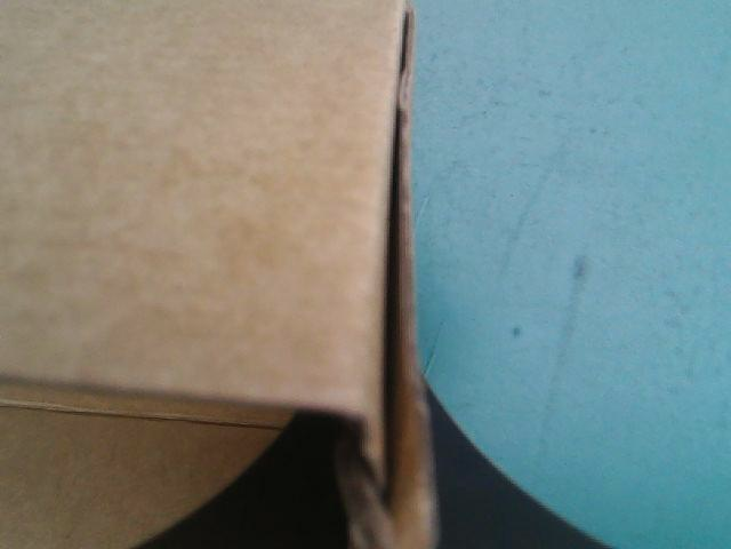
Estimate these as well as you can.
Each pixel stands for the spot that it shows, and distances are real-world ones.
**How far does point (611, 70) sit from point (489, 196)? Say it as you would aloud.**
Seven centimetres

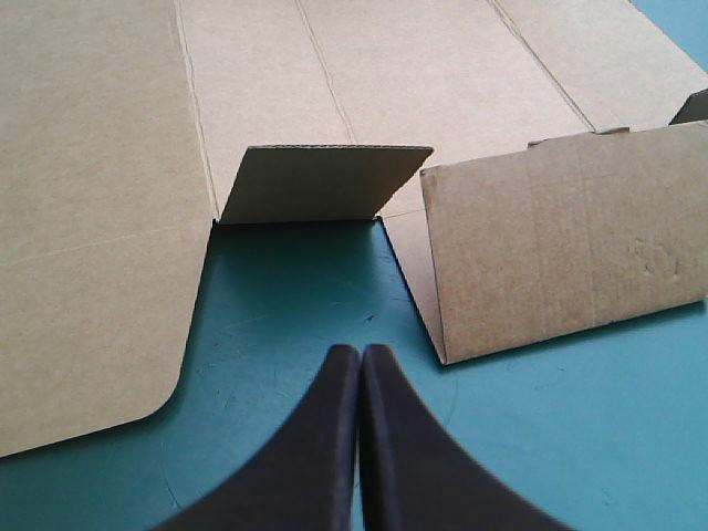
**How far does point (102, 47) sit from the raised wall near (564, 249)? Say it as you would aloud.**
Thirty-five centimetres

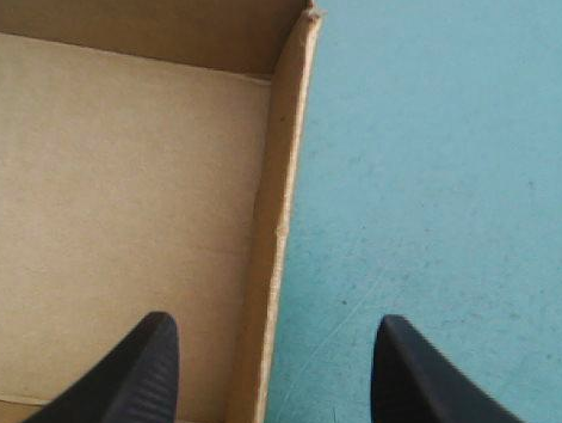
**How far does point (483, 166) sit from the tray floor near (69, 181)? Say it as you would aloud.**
Twenty-one centimetres

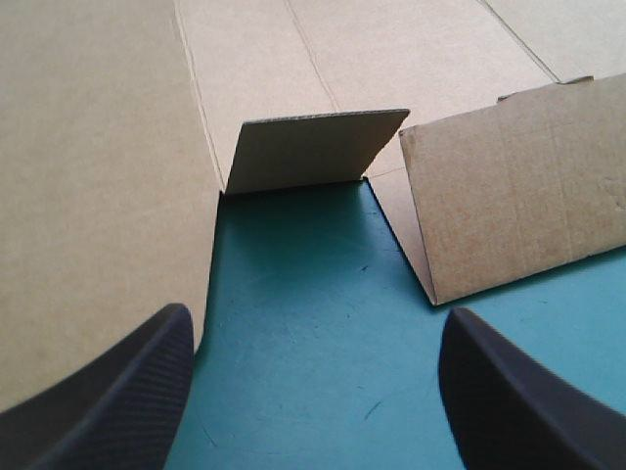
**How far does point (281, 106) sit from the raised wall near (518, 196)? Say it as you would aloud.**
Nineteen centimetres

